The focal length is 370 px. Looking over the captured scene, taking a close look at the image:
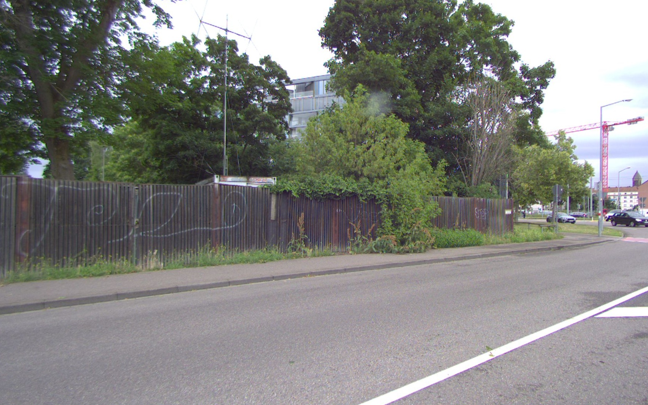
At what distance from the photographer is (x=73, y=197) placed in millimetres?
8221

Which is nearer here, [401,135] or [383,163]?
[383,163]

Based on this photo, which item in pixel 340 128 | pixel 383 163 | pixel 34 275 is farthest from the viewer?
pixel 340 128

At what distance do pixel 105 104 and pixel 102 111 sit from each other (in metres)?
0.77

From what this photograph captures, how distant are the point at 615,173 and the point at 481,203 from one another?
78.6 metres

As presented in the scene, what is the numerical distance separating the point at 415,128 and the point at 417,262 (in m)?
11.7

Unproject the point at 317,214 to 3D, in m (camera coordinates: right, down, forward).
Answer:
(-0.20, 0.38, 11.90)

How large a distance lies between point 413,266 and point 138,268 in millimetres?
6846

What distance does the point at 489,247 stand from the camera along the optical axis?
1357 cm

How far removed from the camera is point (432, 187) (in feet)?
54.4

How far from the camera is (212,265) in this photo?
9.11m

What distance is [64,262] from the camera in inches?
321

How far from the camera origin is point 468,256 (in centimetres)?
1182

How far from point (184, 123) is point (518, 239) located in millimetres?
25467

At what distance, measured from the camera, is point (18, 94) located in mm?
14028

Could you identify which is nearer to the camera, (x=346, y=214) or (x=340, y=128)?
(x=346, y=214)

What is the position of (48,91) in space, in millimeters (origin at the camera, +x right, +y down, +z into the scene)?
(-11015, -4289, 15174)

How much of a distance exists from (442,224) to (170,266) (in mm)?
11054

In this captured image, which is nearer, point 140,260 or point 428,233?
point 140,260

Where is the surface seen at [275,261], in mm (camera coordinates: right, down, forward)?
(-1283, 1503, 9786)

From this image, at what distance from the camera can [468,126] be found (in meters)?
18.8

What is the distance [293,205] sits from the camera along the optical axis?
11343mm

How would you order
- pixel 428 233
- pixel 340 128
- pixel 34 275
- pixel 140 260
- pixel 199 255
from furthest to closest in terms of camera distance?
pixel 340 128
pixel 428 233
pixel 199 255
pixel 140 260
pixel 34 275
